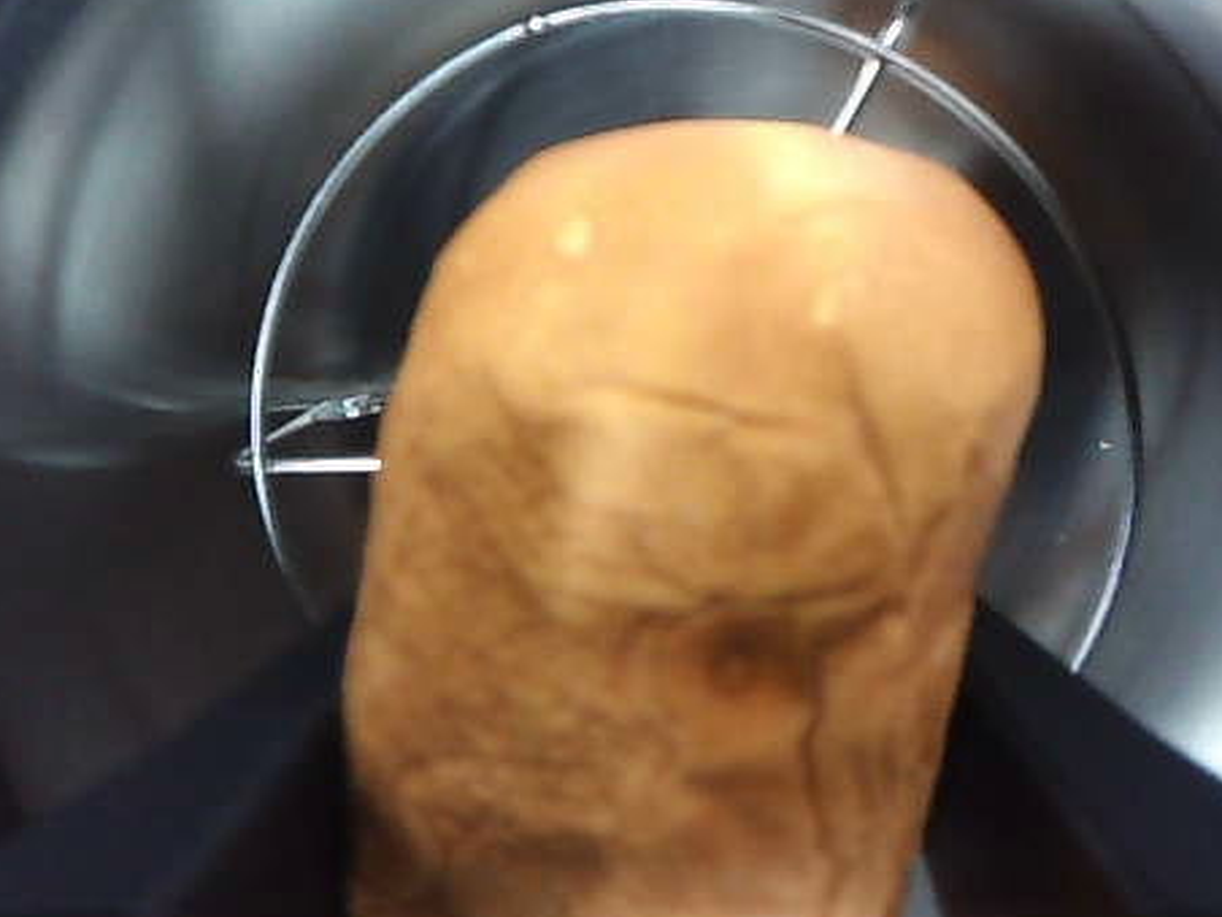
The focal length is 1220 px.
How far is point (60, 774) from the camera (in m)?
0.122
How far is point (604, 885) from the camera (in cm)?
7.9
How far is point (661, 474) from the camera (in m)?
0.079
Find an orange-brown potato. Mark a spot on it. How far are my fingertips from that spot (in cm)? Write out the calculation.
Where the fingertips would meet: at (658, 597), depth ≈ 12.3 cm
Orange-brown potato: at (685, 550), depth ≈ 7.8 cm
Ahead = object depth - fingertip depth = 7.8 - 12.3 = -4.5 cm
Right of the fingertips ≈ 0.1 cm
Down from the fingertips ≈ -1.4 cm
Straight-line distance = √(ahead² + right² + down²) = √((-4.5)² + 0.1² + (-1.4)²) = 4.7 cm
